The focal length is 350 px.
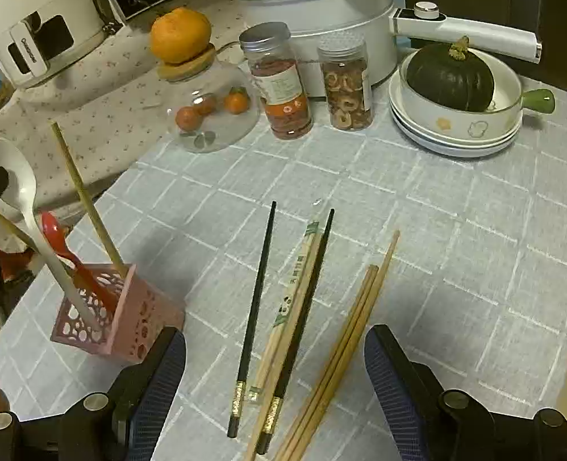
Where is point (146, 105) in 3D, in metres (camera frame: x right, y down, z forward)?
(-0.276, -0.256, 0.642)

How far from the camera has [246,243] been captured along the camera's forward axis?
0.37m

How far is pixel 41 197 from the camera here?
2.096 ft

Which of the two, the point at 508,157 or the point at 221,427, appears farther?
the point at 508,157

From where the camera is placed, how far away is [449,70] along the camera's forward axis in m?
0.31

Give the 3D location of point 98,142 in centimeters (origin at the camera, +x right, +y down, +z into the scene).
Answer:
(-38.5, -18.6, 64.2)

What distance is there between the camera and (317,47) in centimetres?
36.4

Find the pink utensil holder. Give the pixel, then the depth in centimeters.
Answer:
[121,315], 24.1 centimeters

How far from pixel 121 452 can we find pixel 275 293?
0.27m

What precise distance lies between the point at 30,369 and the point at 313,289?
378 millimetres

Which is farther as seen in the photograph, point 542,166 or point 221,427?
point 542,166

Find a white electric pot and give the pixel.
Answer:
(315, 2)

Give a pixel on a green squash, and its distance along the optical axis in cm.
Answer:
(454, 87), 30.7 cm

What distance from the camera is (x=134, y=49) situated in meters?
0.55

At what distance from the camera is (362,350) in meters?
0.28

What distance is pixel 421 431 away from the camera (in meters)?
0.07

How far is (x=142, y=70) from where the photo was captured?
23.31 inches

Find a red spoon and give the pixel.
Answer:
(59, 243)

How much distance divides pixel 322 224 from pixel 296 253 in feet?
0.14

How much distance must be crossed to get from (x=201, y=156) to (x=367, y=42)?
27.3 cm

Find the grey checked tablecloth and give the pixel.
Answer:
[445, 241]

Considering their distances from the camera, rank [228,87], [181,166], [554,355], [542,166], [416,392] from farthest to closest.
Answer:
[181,166]
[228,87]
[542,166]
[554,355]
[416,392]
